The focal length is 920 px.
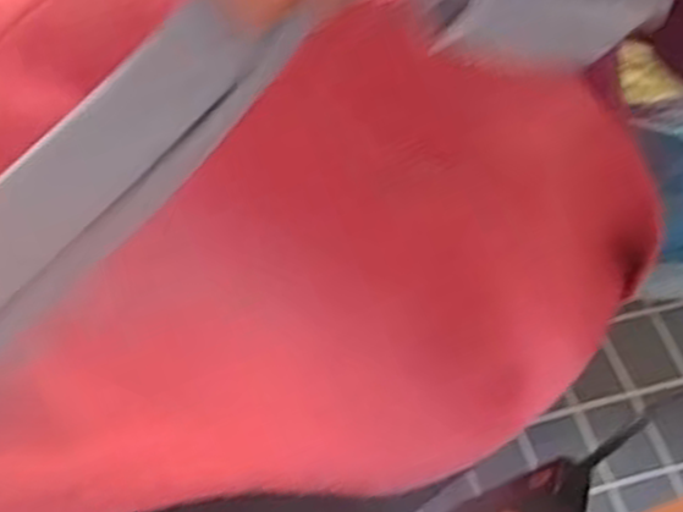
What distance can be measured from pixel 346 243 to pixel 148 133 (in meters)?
0.164

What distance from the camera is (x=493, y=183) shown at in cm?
47.5

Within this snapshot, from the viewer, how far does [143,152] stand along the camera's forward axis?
1.000ft

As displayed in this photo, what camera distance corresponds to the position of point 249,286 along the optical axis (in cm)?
43.3

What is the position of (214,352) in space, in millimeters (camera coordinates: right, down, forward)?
(-59, 44, 420)

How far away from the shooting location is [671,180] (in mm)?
685

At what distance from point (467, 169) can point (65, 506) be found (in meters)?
0.248

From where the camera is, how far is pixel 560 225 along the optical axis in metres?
0.496

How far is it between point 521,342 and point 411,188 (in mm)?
96

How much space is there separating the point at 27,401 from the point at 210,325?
0.294ft

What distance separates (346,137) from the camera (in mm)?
453

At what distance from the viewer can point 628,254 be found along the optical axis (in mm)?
532

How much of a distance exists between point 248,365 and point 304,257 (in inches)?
2.37

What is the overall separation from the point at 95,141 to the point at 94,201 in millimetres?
20

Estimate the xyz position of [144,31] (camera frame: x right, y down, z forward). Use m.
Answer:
(-0.093, -0.105, 0.428)

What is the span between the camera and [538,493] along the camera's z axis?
0.390m

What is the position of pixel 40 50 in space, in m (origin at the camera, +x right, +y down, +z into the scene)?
(-0.142, -0.097, 0.422)

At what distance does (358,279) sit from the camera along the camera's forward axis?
45.1 cm
